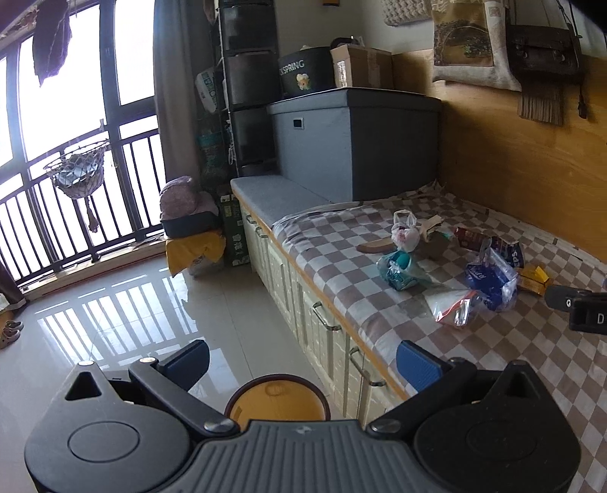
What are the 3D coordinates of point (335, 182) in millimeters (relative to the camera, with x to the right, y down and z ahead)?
(100, -291, 844)

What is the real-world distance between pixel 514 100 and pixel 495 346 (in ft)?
2.158

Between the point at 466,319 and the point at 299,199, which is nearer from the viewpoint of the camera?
the point at 466,319

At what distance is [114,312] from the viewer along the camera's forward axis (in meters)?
1.386

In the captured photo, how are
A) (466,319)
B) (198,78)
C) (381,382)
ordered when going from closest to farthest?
(466,319) → (381,382) → (198,78)

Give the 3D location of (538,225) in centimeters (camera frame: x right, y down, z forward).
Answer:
(64.1, -13.8, 56.5)

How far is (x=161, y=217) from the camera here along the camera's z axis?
139.8cm

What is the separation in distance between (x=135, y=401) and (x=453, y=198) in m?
0.973

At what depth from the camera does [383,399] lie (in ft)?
1.559

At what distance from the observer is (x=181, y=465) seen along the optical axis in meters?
0.044

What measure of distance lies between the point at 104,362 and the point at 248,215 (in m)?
0.984

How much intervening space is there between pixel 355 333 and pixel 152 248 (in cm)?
191.6

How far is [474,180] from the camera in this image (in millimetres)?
732

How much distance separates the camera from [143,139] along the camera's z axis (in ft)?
5.137

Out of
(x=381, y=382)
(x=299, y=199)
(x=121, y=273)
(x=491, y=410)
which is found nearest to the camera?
(x=491, y=410)

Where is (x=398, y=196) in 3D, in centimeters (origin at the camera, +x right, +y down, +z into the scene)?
(29.5, -24.8, 82.0)

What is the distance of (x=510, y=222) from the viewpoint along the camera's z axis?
63.7cm

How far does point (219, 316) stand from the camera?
1305 millimetres

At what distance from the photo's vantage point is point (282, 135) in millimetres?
1130

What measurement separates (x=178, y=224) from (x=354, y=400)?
123.9cm

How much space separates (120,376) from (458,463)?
10.9 cm

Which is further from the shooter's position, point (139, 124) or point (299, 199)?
point (139, 124)

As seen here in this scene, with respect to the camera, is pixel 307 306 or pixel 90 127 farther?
pixel 90 127
